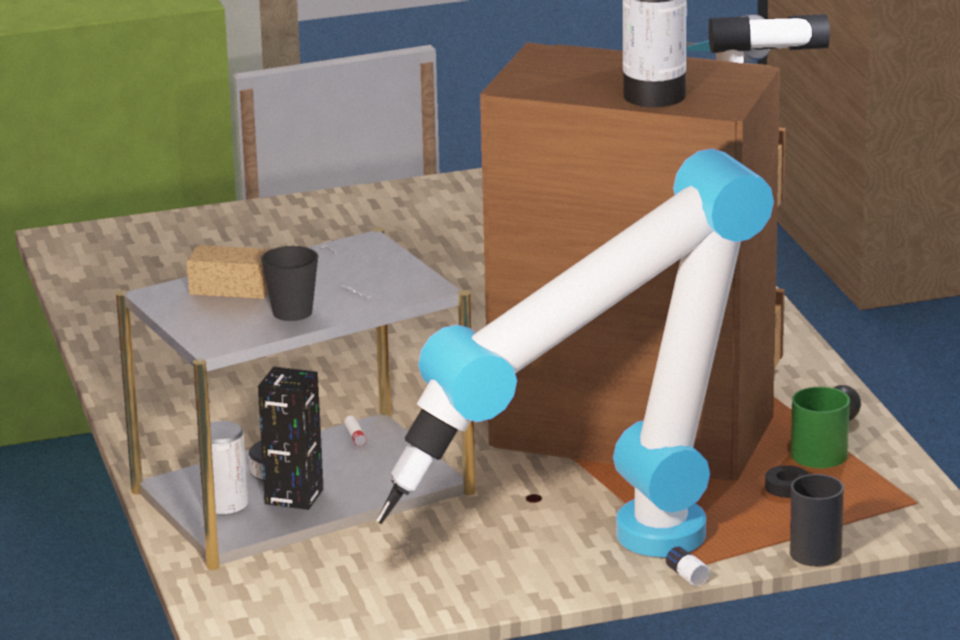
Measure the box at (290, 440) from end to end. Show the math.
Actual span ≈ 20.3 cm
Edges: (287, 368), (294, 507)
Span in pixels = √((294 − 287)² + (507 − 368)²) = 139 px
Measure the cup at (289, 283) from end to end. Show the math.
Actual span ≈ 10.8 cm
Edges: (289, 246), (289, 320)
Span in pixels = 320 − 246 = 74 px
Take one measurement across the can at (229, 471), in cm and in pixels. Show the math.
Actual span ≈ 13.2 cm
Edges: (226, 421), (232, 513)
Span in pixels = √((232 − 226)² + (513 − 421)²) = 92 px
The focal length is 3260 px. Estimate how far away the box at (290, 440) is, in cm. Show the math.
Distance = focal length × actual span / span in pixels = 3260 × 20.3 / 139 = 476.1 cm
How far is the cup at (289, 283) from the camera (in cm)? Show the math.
Distance = focal length × actual span / span in pixels = 3260 × 10.8 / 74 = 475.8 cm
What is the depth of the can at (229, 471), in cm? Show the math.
Distance = focal length × actual span / span in pixels = 3260 × 13.2 / 92 = 467.7 cm
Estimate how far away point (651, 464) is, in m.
4.496
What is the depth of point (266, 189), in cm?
660.5
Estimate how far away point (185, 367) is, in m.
5.130
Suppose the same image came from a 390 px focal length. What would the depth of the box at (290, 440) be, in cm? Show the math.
Distance = focal length × actual span / span in pixels = 390 × 20.3 / 139 = 57.0 cm
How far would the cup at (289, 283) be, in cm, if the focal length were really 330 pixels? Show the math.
Distance = focal length × actual span / span in pixels = 330 × 10.8 / 74 = 48.2 cm
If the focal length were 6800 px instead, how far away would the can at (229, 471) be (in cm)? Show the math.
Distance = focal length × actual span / span in pixels = 6800 × 13.2 / 92 = 975.7 cm
